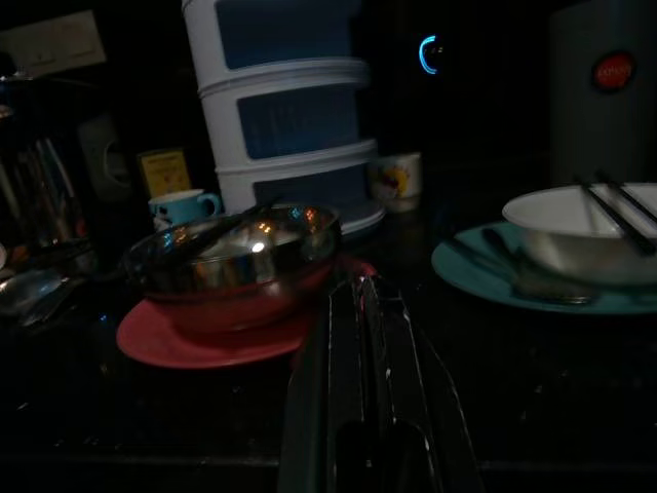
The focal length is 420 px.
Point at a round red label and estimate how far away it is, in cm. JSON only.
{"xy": [614, 71], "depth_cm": 49.1}
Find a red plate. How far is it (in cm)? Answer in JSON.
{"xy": [147, 336], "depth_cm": 31.5}
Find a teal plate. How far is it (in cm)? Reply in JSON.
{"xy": [464, 274], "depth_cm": 34.9}
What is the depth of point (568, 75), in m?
0.52
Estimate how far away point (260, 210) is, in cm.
40.1
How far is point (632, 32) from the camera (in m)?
0.48
